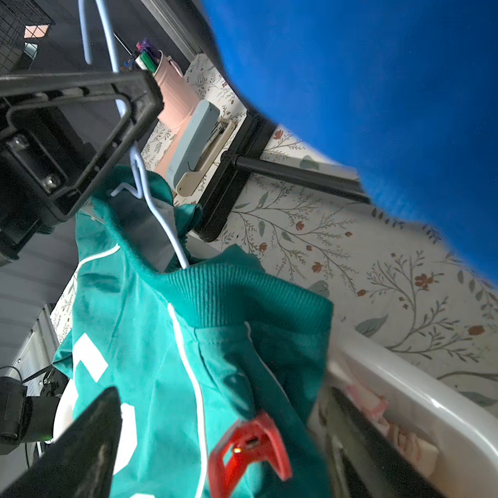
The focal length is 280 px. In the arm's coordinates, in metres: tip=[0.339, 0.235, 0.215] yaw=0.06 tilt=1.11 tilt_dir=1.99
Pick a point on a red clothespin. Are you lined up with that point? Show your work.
Red clothespin: at (251, 440)
Where the gripper would land, going straight down: (291, 408)
Error right in the picture ≈ -0.011 m
Error up in the picture ≈ -0.011 m
Picture right, in the arm's axes = (cos(yaw), sin(yaw)) = (cos(0.06), sin(0.06)) = (0.998, 0.060)
Picture up, in the arm's axes = (-sin(yaw), cos(yaw)) = (-0.060, 0.998)
Move = error right × picture right + error up × picture up = -0.011 × (0.998, 0.060) + (-0.011) × (-0.060, 0.998) = (-0.010, -0.012) m
Goal = tip + move = (0.339, 0.235) + (-0.010, -0.012) = (0.329, 0.223) m
Length of the move = √((-0.010)² + (-0.012)²) = 0.016 m
Lined up (within 0.02 m)? 0.016 < 0.02, so yes
